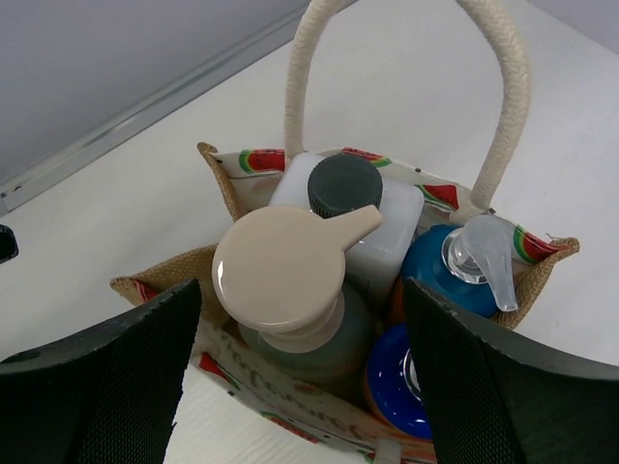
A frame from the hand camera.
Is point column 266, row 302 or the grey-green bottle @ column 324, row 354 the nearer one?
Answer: Point column 266, row 302
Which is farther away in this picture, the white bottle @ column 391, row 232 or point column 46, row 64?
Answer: Point column 46, row 64
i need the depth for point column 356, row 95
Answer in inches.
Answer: 17 in
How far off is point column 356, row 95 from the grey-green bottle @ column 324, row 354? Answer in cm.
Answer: 33 cm
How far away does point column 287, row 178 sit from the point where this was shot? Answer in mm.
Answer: 202 mm
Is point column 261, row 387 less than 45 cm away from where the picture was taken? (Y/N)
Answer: Y
